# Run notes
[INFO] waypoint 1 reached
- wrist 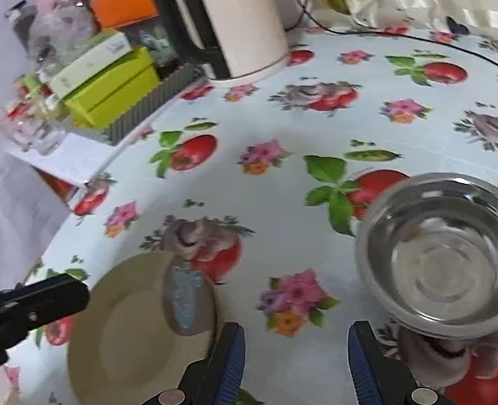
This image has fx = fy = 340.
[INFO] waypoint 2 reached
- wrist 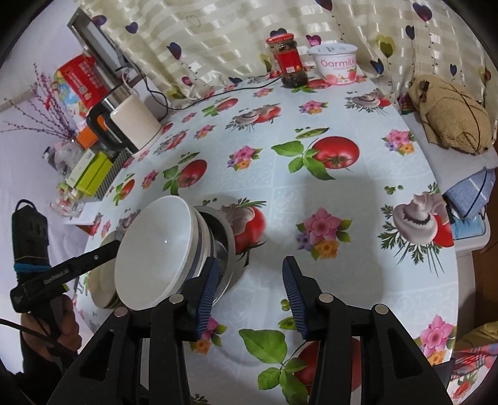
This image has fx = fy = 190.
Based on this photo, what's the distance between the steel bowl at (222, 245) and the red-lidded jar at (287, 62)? Roughly 39.7 centimeters.
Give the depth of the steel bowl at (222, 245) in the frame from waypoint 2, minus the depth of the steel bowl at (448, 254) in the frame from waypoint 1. -4.2 centimeters.
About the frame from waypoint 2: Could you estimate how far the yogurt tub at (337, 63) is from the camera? Roughly 27.2 centimeters.
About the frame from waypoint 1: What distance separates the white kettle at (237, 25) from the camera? Roughly 44.9 centimeters.
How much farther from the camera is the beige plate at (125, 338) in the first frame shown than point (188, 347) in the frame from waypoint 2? 8.6 centimeters.
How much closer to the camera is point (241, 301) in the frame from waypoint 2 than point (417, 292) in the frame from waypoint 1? 3.4 centimeters.
